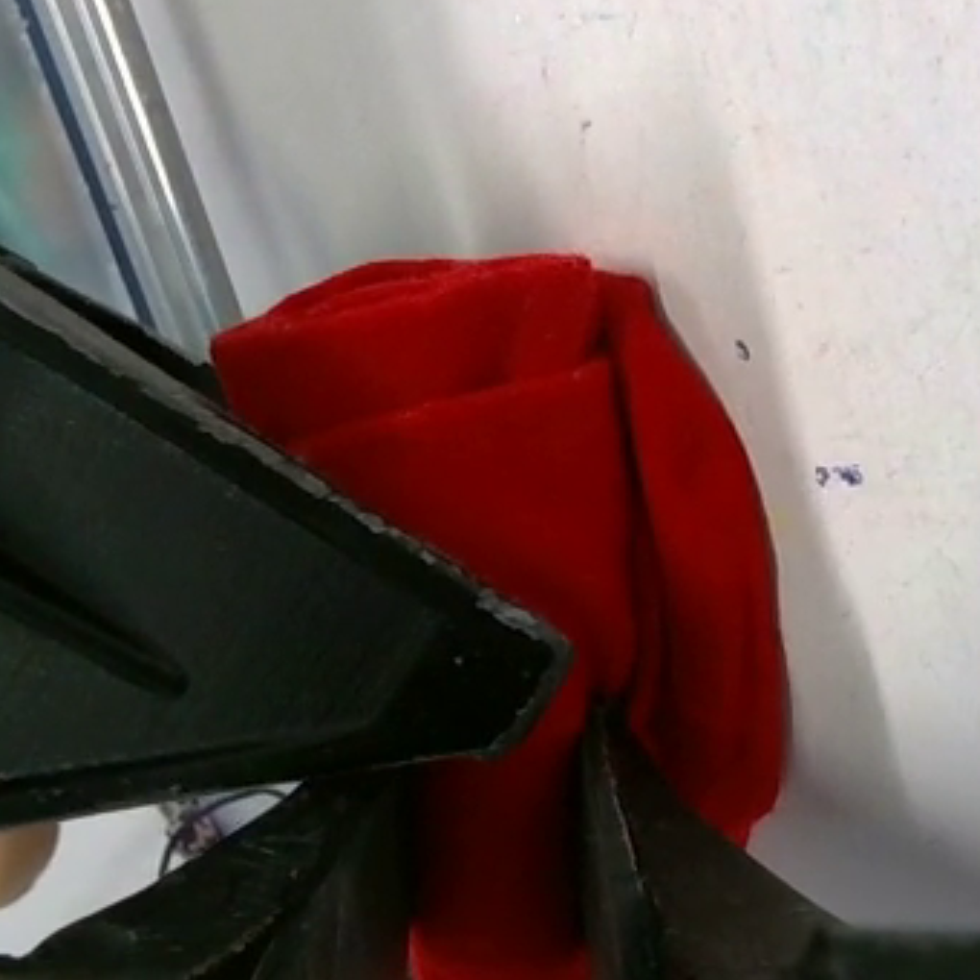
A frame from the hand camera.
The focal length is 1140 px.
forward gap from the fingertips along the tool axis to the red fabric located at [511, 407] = 0.6 centimeters
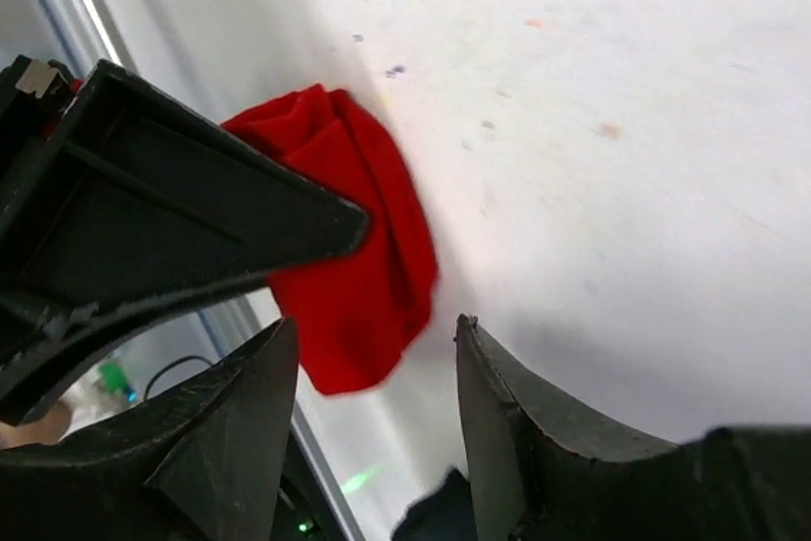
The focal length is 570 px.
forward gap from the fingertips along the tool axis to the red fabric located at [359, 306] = 1.5 centimeters
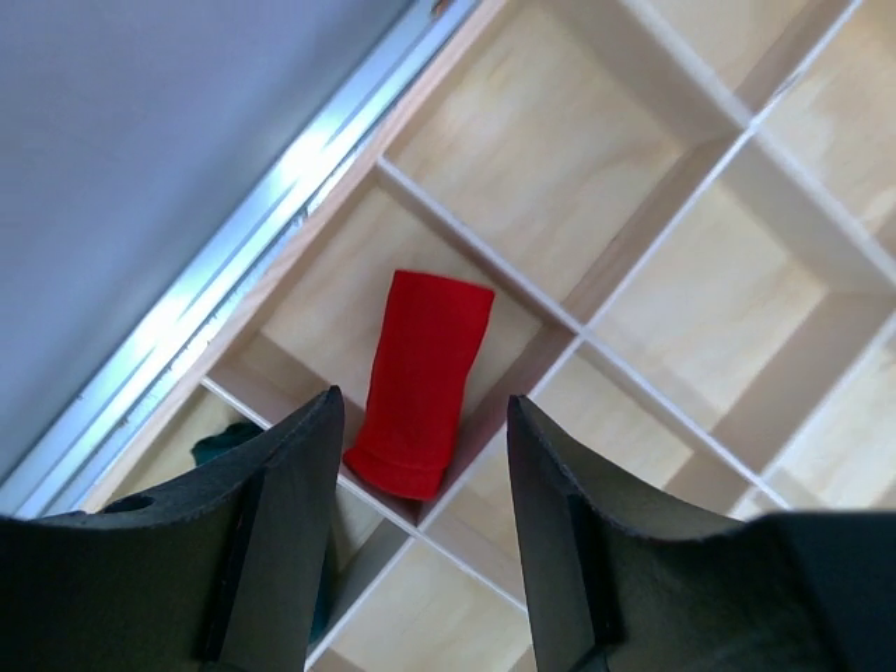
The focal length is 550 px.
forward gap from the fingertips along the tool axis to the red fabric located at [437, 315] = 6.9 centimeters
